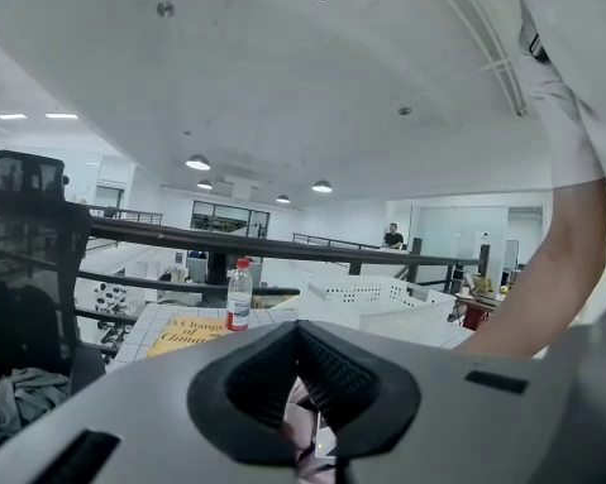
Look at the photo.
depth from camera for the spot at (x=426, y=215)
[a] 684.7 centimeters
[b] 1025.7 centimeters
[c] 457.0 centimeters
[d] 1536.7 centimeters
[c] 457.0 centimeters
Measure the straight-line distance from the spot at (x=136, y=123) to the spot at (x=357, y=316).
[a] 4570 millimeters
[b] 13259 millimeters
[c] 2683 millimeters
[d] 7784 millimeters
[a] 4570 millimeters
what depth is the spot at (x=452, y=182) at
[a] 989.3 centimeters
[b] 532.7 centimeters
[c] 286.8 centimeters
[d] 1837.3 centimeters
[c] 286.8 centimeters
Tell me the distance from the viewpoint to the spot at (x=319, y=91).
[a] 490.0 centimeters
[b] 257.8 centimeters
[b] 257.8 centimeters
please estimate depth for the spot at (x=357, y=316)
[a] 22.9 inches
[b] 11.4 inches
[b] 11.4 inches
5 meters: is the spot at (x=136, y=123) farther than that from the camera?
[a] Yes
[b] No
[b] No
